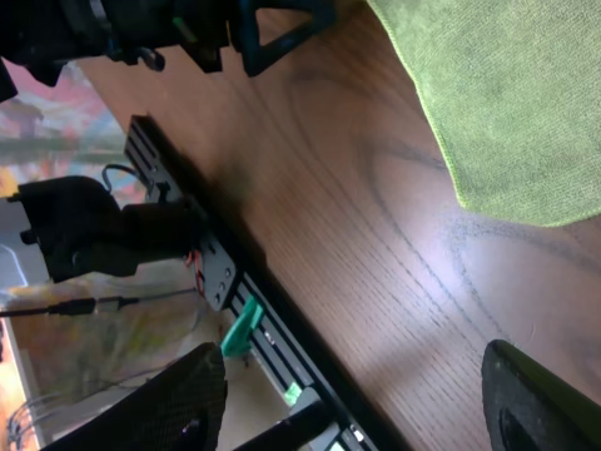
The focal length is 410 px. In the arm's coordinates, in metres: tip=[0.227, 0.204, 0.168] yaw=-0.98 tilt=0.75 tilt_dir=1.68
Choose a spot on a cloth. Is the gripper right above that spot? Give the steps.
Cloth: at (586, 94)
Spot straight below the gripper: (550, 260)
Error right in the picture ≈ 0.014 m
Error up in the picture ≈ 0.091 m
Picture right, in the arm's axes = (cos(yaw), sin(yaw)) = (cos(-0.98), sin(-0.98)) = (0.557, -0.830)
Picture up, in the arm's axes = (-sin(yaw), cos(yaw)) = (0.830, 0.557)
Move = error right × picture right + error up × picture up = 0.014 × (0.557, -0.830) + 0.091 × (0.830, 0.557) = (0.083, 0.039) m
New position = tip + move = (0.227, 0.204) + (0.083, 0.039) = (0.310, 0.243) m
Length of the move = √(0.083² + 0.039²) = 0.092 m
Lined up (within 0.02 m)? 0.092 ≥ 0.02, so no
